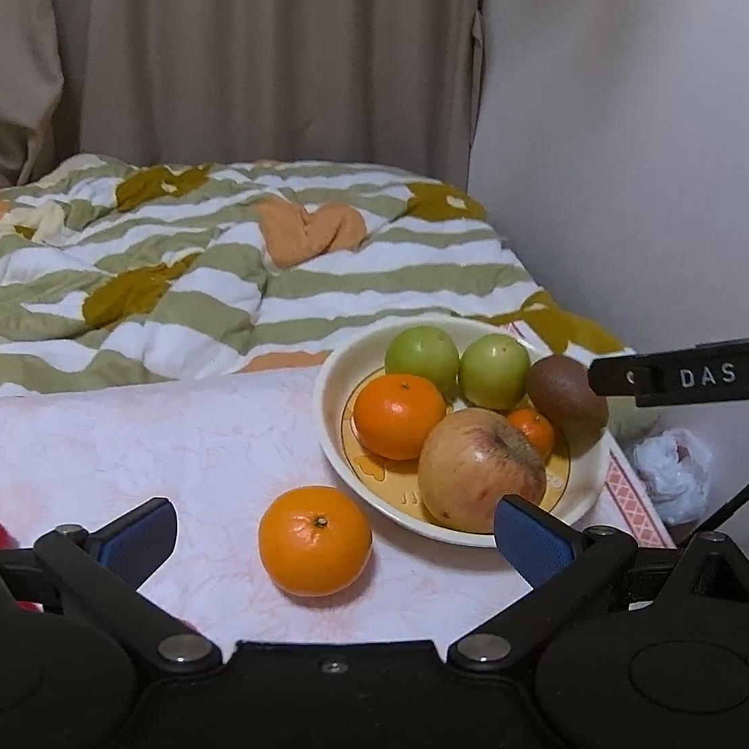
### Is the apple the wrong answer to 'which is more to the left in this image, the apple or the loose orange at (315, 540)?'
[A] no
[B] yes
[B] yes

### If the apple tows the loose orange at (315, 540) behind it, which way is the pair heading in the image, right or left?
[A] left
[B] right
[B] right

